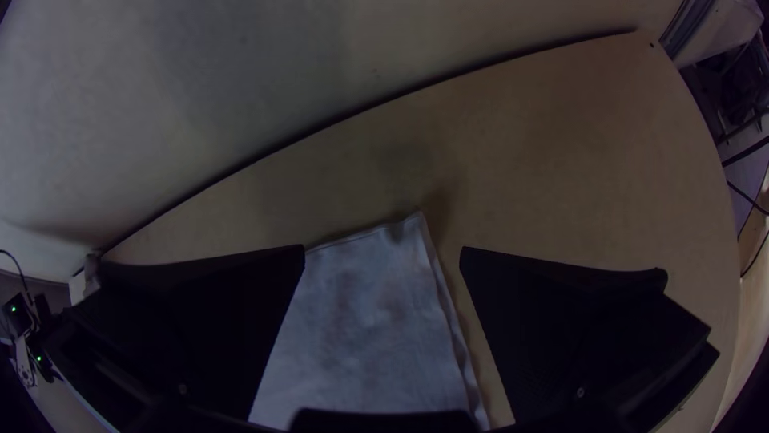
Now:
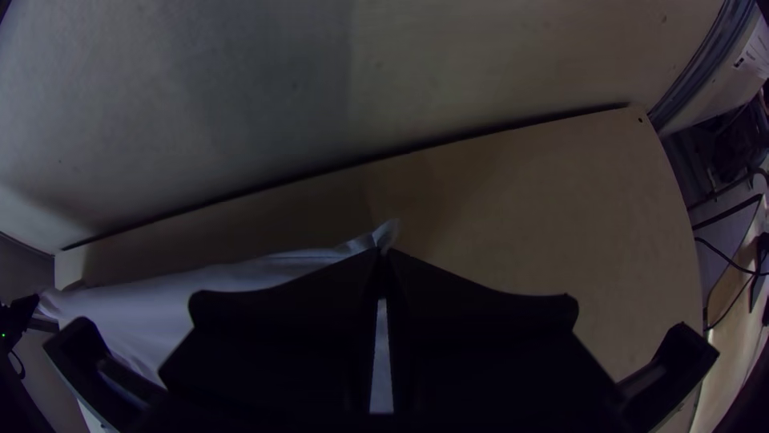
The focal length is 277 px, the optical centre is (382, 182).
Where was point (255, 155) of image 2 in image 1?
[225, 130]
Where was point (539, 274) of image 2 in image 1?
[569, 224]
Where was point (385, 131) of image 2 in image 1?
[364, 76]
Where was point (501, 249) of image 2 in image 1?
[521, 198]
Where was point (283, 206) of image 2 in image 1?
[262, 181]
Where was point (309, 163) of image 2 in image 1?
[286, 129]
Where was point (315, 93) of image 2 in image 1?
[269, 42]
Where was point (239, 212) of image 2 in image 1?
[220, 196]
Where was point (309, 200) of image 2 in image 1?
[289, 170]
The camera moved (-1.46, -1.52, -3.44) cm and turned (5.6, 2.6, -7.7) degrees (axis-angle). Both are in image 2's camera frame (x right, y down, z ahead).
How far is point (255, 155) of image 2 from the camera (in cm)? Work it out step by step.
Same point in image 1: (225, 130)
Lens distortion: too large to triangulate
Depth ≈ 21.5 cm
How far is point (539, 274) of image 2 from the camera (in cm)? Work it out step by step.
Same point in image 1: (569, 224)
Lens distortion: too large to triangulate
Depth ≈ 17.7 cm
